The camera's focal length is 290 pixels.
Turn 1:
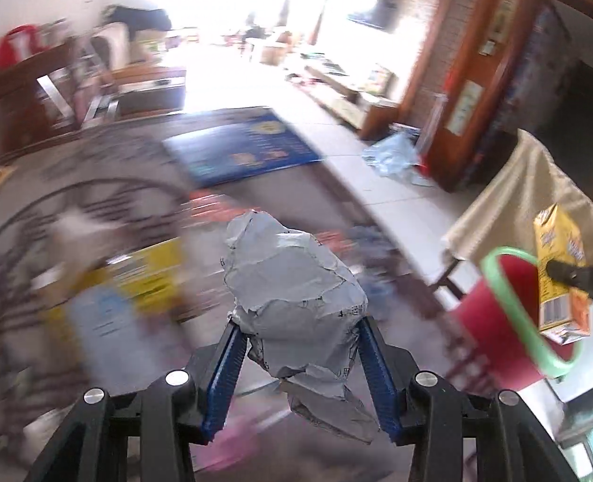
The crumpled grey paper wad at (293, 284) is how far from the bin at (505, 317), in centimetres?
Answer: 34.0
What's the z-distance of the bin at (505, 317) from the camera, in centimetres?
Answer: 29.2
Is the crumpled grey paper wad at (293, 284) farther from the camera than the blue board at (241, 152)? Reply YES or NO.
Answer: NO
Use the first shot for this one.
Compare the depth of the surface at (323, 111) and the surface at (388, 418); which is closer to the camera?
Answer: surface at (388, 418)
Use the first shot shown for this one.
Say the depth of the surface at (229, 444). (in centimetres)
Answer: 16.2
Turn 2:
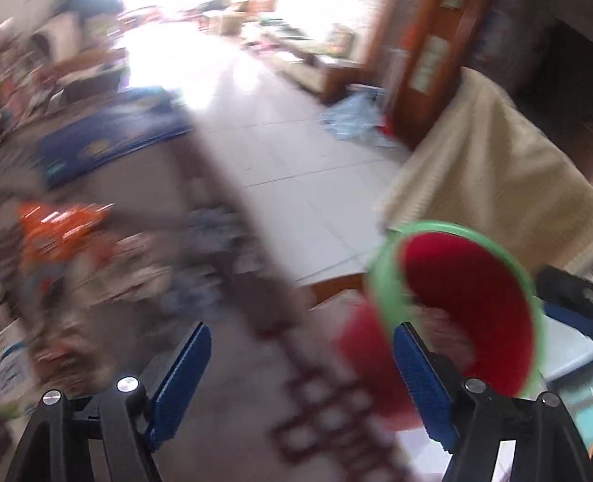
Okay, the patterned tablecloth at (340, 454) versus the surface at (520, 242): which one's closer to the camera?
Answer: patterned tablecloth at (340, 454)
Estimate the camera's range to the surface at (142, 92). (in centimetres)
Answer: 47.4
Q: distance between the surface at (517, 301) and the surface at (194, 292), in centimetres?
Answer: 39.0
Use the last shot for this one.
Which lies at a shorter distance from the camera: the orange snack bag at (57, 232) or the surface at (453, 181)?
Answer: orange snack bag at (57, 232)
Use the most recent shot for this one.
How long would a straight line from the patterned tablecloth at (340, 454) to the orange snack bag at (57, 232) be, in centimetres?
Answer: 31.8
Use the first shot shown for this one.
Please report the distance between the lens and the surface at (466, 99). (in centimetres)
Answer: 179.4
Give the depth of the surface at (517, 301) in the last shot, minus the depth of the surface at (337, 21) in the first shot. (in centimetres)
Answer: -253.3
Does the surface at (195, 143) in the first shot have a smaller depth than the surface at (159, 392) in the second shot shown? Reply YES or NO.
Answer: NO
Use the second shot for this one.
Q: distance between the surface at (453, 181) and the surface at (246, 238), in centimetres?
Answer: 42.7
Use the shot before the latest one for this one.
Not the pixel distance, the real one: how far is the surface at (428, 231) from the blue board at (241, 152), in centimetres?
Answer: 157.7
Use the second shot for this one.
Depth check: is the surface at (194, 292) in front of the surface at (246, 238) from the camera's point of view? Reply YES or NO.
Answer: YES
